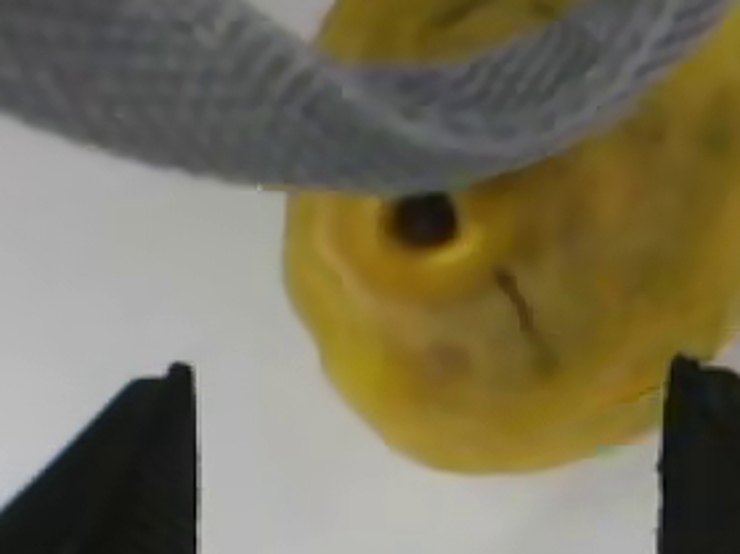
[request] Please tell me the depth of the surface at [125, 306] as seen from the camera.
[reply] 22.7 cm
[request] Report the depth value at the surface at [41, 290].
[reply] 23.0 cm
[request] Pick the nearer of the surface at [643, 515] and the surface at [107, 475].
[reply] the surface at [107, 475]
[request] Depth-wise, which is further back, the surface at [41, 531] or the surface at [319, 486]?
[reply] the surface at [319, 486]
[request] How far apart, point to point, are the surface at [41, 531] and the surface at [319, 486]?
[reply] 13.0 cm
